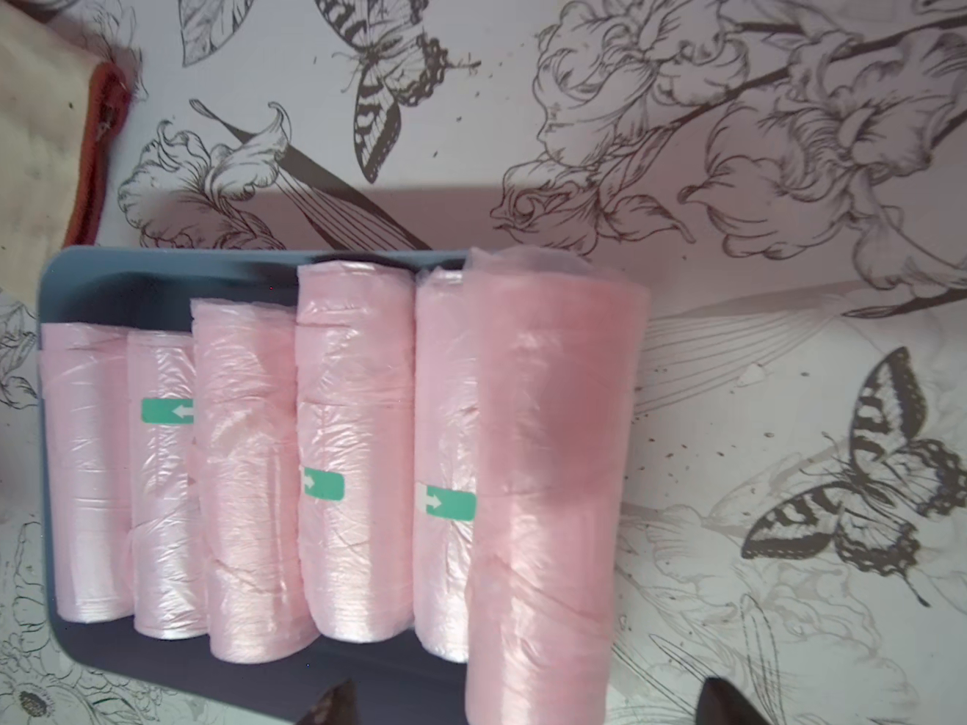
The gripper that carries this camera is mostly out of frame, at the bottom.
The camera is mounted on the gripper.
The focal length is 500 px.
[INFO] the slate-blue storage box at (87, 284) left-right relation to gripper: Left
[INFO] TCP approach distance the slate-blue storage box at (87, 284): 17.7 centimetres
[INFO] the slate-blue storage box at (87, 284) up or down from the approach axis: Up
